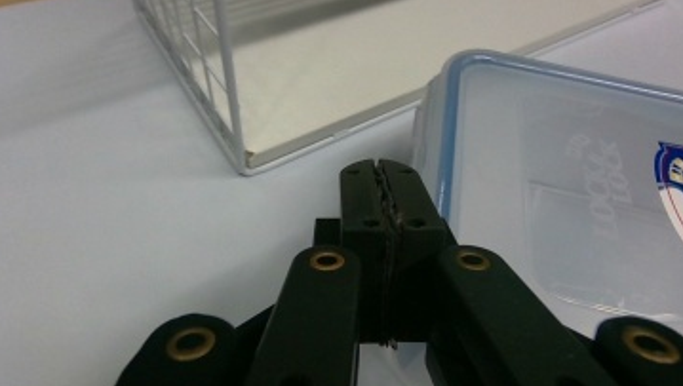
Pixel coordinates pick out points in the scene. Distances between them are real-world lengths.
A straight line from pixel (164, 299) to pixel (214, 212) would be 4.3 centimetres long.
Looking at pixel (642, 33) and pixel (164, 299), the camera sits closer to pixel (164, 299).
Straight-line distance, pixel (170, 187) to pixel (661, 126): 19.9 centimetres.
Pixel (250, 246) appears at a camera distance of 17.9 centimetres.
